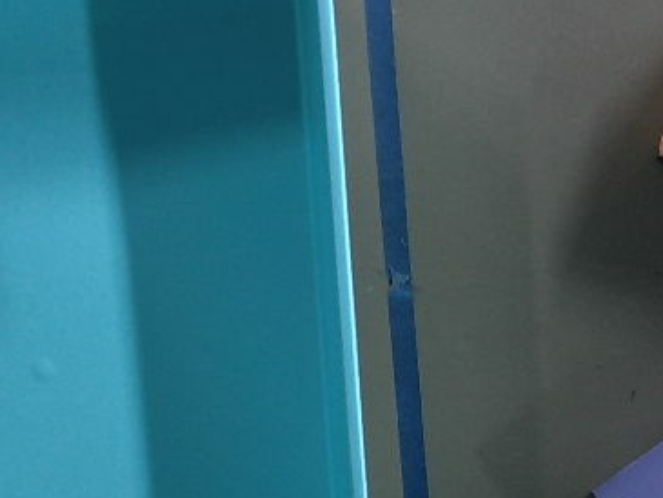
The distance between the lens and the spot at 157,126 is 32.9 cm.
The distance between the lens and the spot at 651,324 is 33.6 cm.
In camera coordinates, the spot at 111,91 has a depth of 32.9 cm.
